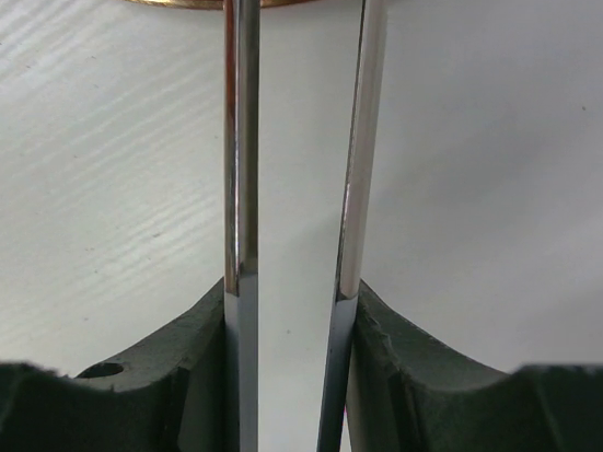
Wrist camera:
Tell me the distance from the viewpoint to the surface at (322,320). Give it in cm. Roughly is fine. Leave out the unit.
22
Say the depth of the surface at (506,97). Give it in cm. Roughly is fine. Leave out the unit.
18
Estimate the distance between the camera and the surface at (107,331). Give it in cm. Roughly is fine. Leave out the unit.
21
